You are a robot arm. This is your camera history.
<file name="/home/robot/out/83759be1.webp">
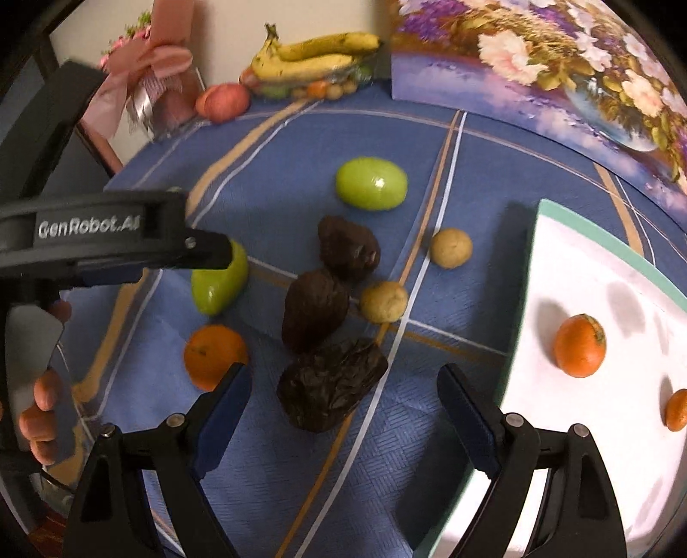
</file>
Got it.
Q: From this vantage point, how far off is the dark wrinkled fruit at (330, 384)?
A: approx. 4.3 inches
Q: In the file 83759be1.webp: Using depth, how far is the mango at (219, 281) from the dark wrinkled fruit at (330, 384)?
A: approx. 3.6 inches
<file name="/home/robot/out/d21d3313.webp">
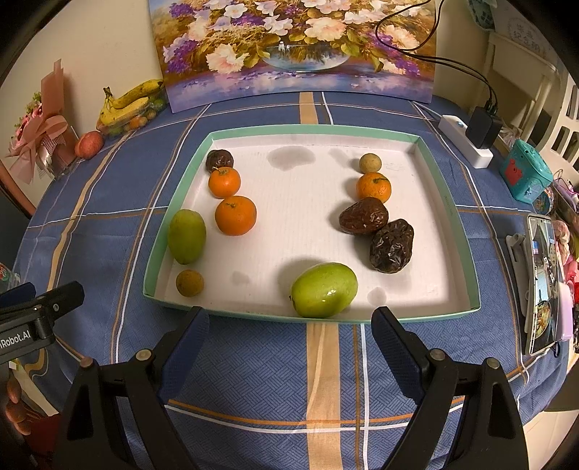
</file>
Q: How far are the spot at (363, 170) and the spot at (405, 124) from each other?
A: approx. 6.9 inches
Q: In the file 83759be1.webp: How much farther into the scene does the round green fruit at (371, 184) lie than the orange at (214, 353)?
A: approx. 1.5 inches
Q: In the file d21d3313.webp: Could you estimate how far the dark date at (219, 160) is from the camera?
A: approx. 9.0 inches
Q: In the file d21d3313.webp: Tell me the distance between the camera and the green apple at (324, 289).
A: approx. 5.7 inches
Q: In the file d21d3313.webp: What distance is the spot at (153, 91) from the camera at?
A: approx. 13.7 inches
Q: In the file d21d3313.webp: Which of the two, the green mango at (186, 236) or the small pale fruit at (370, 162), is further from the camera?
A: the small pale fruit
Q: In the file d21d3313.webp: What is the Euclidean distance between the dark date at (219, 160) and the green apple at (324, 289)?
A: approx. 7.2 inches
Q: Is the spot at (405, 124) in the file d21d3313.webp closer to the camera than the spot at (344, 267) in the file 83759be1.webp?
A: no
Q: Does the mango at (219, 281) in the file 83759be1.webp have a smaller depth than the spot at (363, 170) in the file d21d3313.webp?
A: yes
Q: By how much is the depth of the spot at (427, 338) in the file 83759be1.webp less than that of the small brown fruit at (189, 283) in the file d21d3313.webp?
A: 1.4 inches
